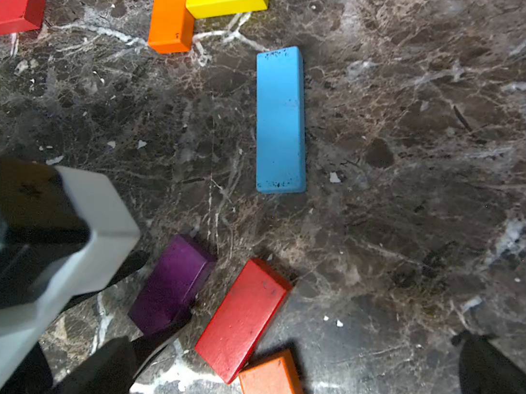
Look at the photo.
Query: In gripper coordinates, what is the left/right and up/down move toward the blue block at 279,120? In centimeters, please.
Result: left: 0.8, then up: 2.3
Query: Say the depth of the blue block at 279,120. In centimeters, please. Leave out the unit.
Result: 20.2
